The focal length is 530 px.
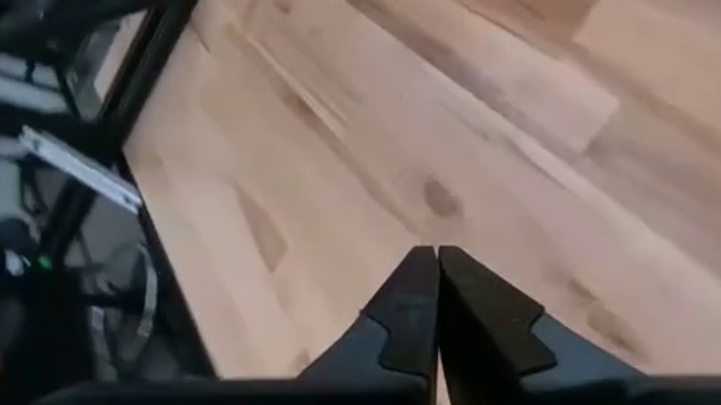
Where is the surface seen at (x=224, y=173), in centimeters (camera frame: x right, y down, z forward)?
(-13.0, -2.8, 51.8)

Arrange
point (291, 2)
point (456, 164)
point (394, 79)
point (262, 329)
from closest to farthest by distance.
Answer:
point (456, 164), point (394, 79), point (262, 329), point (291, 2)

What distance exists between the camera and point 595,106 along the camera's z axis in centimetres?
27.9

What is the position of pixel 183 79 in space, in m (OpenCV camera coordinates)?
(-0.203, -0.143, 0.616)

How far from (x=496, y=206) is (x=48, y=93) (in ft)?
12.934

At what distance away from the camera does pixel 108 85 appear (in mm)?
760

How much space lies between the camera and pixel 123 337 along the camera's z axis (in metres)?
2.164

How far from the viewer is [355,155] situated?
400 mm

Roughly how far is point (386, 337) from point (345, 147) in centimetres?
34.6

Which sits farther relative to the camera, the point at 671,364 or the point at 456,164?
the point at 456,164

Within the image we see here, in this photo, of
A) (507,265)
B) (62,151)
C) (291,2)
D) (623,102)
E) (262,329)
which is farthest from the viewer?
(62,151)

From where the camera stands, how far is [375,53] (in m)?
0.405

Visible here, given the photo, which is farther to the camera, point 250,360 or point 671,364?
point 250,360

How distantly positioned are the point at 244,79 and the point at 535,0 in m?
0.307

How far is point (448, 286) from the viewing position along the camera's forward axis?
0.284 feet

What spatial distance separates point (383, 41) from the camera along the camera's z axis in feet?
1.318

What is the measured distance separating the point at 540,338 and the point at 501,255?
0.802 feet

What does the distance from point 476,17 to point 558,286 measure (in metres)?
0.184

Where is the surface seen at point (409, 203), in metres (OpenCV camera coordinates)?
(0.033, 0.000, 0.356)

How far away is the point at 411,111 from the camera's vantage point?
36.9 cm

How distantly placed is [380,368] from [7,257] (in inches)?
33.12

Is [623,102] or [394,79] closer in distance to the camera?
[623,102]

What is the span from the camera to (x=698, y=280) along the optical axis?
23.4cm
